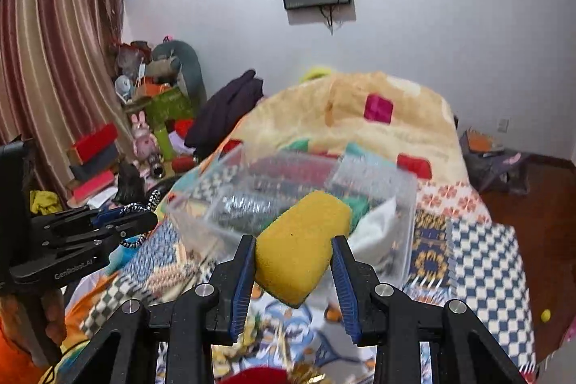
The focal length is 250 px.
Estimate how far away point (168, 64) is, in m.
1.532
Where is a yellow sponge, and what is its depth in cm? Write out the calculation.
Location: (302, 242)
Endpoints: (269, 225), (329, 261)
Span in pixels = sqrt((329 - 269)^2 + (261 - 225)^2) = 70 px
Real span: about 3.4 cm
Depth = focal length * real span / span in pixels = 250 * 3.4 / 70 = 12.1 cm
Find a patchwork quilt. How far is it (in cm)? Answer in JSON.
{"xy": [484, 250], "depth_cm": 25.1}
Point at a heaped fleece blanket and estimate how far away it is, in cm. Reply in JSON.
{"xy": [379, 116], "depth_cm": 68.4}
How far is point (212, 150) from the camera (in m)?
0.924
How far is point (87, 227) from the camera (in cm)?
18.1
